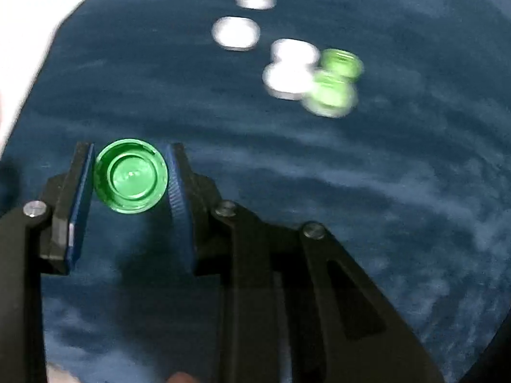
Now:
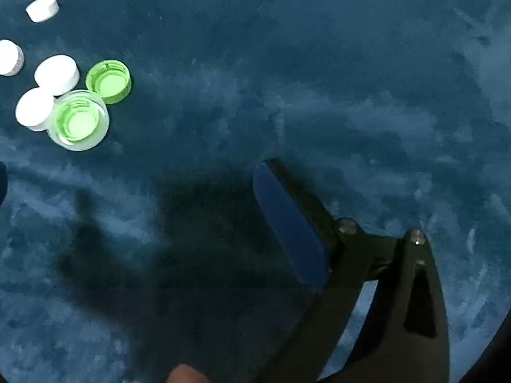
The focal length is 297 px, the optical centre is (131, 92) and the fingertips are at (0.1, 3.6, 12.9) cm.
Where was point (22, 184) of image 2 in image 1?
[268, 148]
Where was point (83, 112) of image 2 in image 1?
[331, 88]
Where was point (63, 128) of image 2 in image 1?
[317, 99]
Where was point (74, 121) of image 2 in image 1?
[325, 94]
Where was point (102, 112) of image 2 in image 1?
[347, 89]
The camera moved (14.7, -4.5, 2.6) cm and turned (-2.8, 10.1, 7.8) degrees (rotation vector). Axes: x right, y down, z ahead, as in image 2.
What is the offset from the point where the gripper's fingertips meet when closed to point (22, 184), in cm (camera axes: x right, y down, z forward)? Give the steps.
Same point in image 1: (268, 148)
Lens distortion: too large to triangulate
Estimated depth ≈ 18.8 cm
Right of the camera ≈ -7.5 cm
Down from the camera ≈ 6.4 cm
Offset = (right, down, depth) - fingertips = (-7.5, 6.4, 18.8) - (0.1, 3.6, 12.9) = (-7.6, 2.8, 5.9) cm
Between the fingers? no
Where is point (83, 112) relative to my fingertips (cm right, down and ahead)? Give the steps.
Same point in image 1: (331, 88)
Lens distortion: too large to triangulate
Estimated depth ≈ 18.8 cm
Right of the camera = (x - centre x) × depth / focal length = (83 - 131) × 18.8 / 297 = -3.0 cm
Down from the camera = (y - centre y) × depth / focal length = (112 - 92) × 18.8 / 297 = 1.3 cm
Offset = (right, down, depth) - fingertips = (-3.0, 1.3, 18.8) - (0.1, 3.6, 12.9) = (-3.1, -2.3, 5.9) cm
Between the fingers? no
